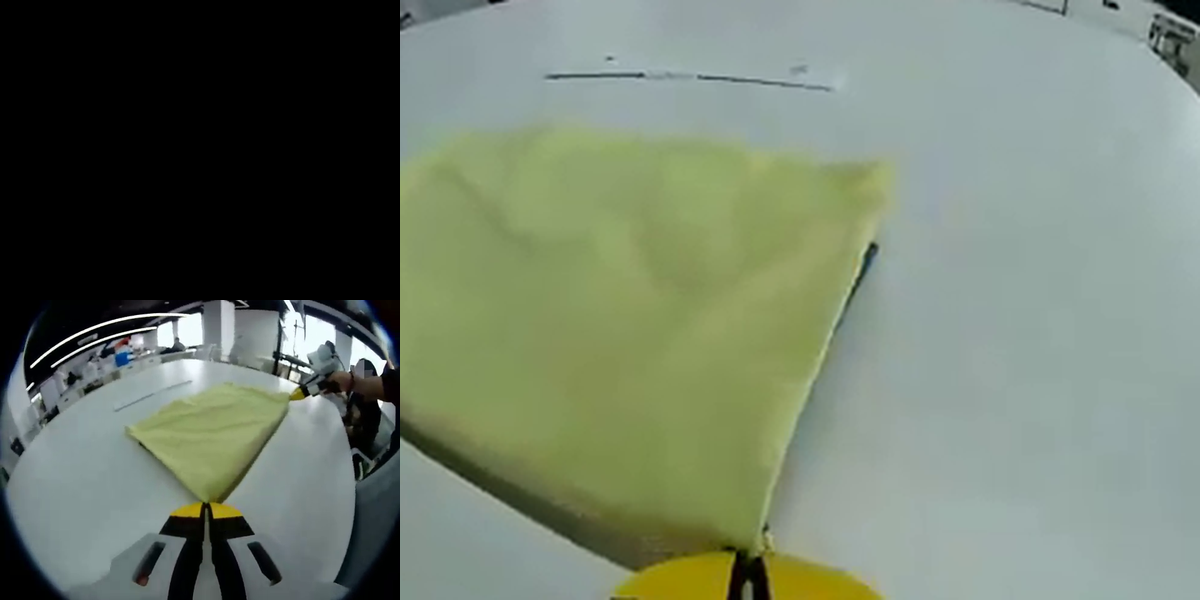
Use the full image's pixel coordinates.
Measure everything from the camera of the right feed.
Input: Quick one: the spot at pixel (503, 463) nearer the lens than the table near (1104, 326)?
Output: Yes
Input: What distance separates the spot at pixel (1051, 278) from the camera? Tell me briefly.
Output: It's about 22cm away.
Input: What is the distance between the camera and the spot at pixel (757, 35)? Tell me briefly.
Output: Looks like 50cm.
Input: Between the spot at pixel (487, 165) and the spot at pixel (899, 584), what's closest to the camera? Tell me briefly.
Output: I'd say the spot at pixel (899, 584).
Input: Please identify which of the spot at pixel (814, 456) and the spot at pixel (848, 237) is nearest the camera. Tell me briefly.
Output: The spot at pixel (814, 456) sits closer.
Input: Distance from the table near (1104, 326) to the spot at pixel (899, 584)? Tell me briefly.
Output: About 15cm, straight-line.
